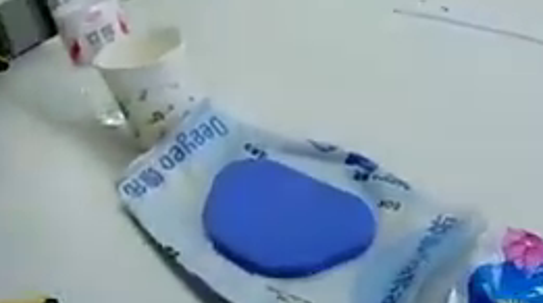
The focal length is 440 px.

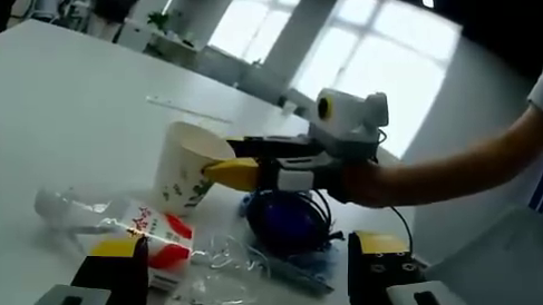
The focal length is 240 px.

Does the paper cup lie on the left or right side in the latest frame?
Left
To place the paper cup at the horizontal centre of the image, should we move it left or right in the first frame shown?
Right
